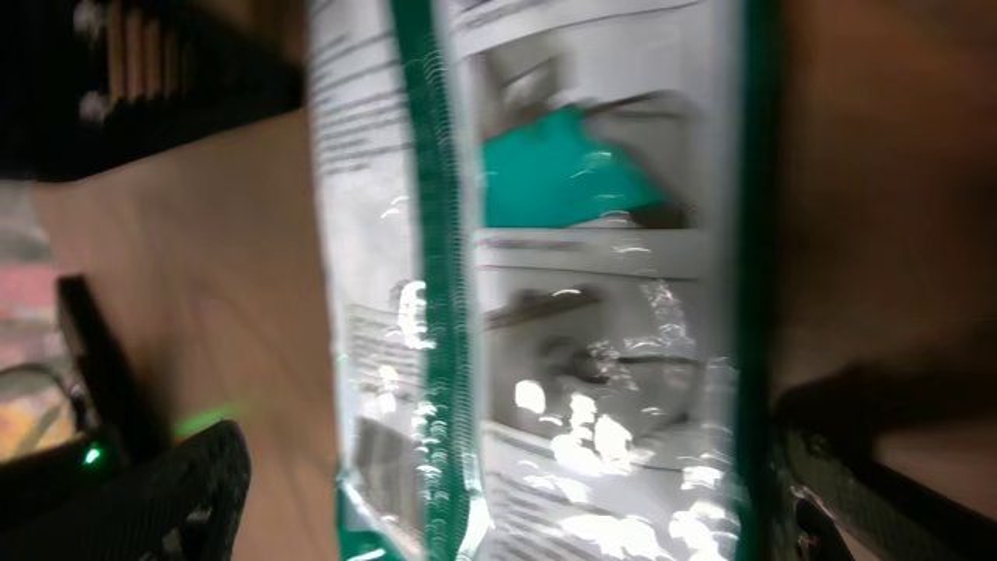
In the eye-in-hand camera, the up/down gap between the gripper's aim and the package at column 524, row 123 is 5.6 centimetres up.
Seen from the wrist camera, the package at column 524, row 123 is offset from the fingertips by 0.6 centimetres to the right.
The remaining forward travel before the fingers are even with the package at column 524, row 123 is 4.2 centimetres.
